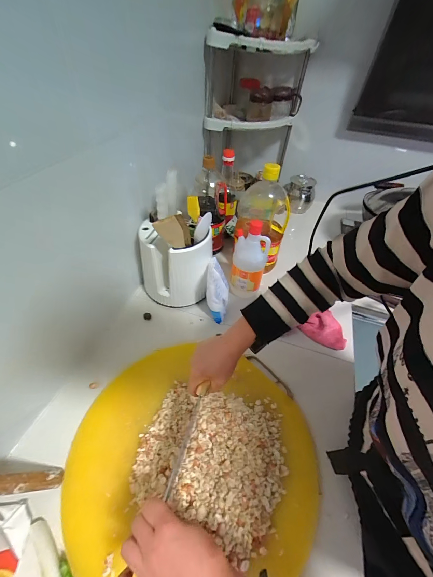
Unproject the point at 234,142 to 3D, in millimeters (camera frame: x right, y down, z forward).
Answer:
(70, -570, 984)

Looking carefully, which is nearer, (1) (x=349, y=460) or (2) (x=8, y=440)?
(1) (x=349, y=460)

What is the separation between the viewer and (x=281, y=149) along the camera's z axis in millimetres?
1095

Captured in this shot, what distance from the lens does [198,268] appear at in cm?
63.6

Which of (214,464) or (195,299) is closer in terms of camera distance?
(214,464)

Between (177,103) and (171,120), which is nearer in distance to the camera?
(177,103)

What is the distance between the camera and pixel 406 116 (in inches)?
34.44

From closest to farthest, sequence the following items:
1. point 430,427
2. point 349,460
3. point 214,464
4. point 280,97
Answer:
point 430,427 < point 349,460 < point 214,464 < point 280,97

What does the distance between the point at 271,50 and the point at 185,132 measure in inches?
15.58

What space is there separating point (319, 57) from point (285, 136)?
259mm

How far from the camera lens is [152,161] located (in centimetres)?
115.4

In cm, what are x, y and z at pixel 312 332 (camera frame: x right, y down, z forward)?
(24.2, 11.0, 63.8)

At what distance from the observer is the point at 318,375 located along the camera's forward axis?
0.582 metres

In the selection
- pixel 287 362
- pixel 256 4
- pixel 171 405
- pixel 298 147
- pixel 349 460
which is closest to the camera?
pixel 349 460

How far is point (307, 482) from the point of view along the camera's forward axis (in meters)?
0.437

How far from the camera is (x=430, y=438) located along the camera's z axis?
222 millimetres

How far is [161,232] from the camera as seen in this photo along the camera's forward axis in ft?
1.697

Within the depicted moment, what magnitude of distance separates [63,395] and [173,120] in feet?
2.961

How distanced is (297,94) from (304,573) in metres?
1.207

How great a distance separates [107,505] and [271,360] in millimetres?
395

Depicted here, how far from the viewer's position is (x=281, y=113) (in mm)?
906

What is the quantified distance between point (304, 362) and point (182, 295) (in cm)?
34.4

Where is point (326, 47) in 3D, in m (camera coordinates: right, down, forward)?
(0.348, -0.758, 0.796)
